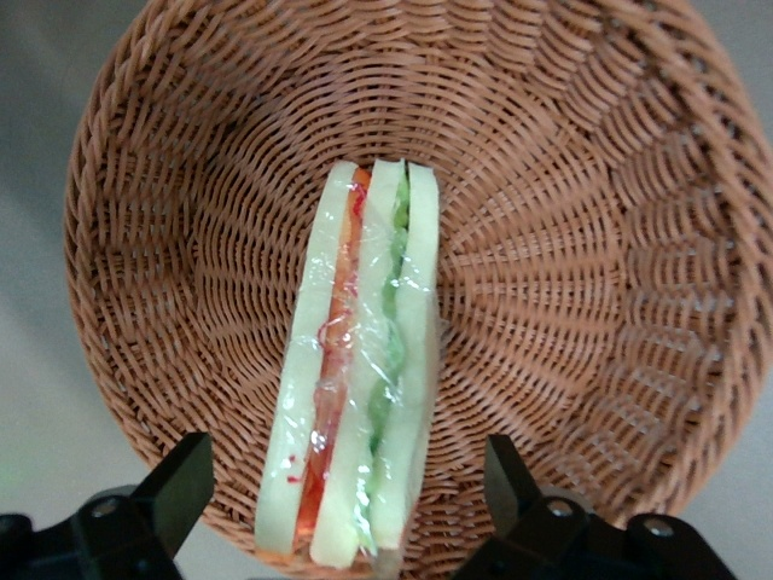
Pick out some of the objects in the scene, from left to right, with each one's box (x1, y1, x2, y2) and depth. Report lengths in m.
1. brown wicker basket: [65, 0, 773, 579], 0.198 m
2. plastic wrapped sandwich: [255, 161, 438, 569], 0.137 m

